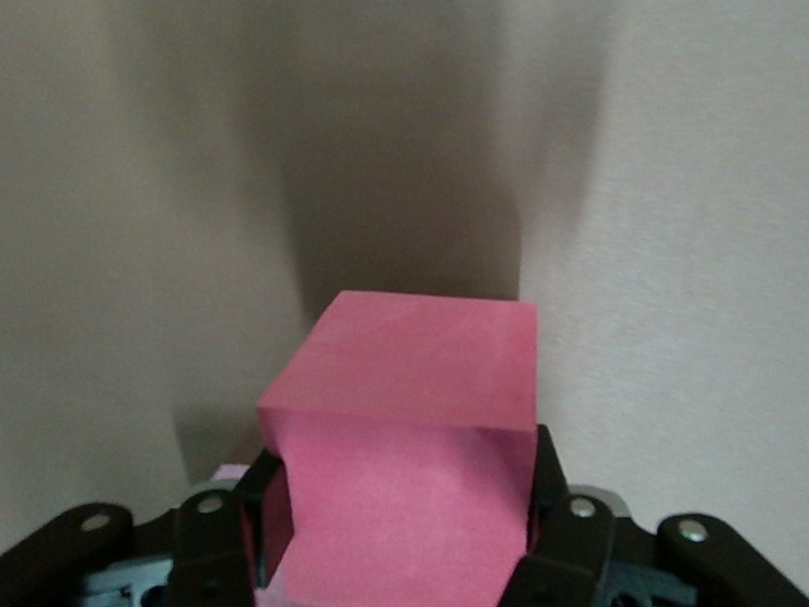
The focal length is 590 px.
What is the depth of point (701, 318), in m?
0.191
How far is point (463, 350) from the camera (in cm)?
14.4
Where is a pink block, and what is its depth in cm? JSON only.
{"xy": [397, 417], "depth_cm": 12.1}
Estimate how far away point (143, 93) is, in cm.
18.5
